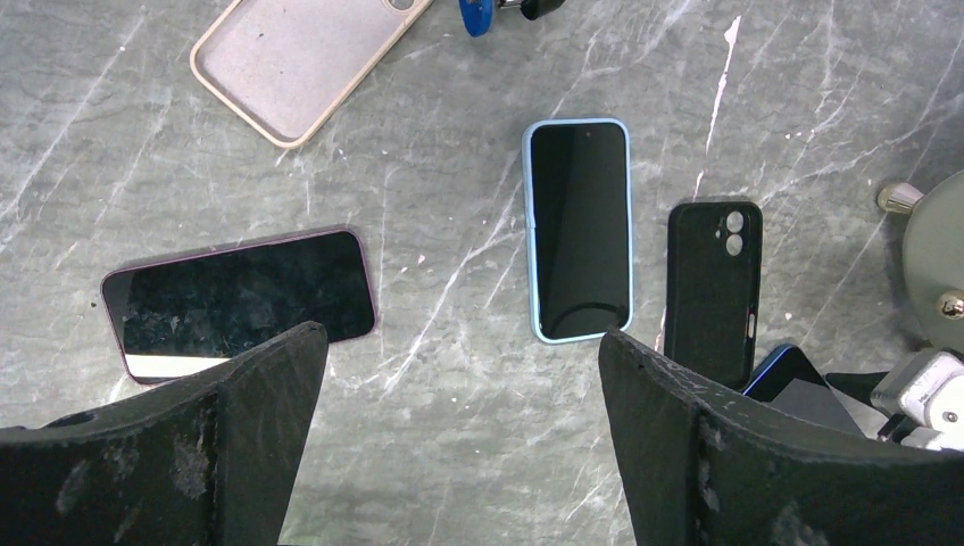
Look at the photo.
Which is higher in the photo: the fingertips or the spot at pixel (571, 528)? the fingertips
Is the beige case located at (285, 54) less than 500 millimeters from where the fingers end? yes
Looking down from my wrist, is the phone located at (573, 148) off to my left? no
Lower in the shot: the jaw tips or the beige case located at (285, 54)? the jaw tips
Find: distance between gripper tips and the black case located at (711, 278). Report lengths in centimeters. 29.4
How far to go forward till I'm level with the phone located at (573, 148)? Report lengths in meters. 0.193
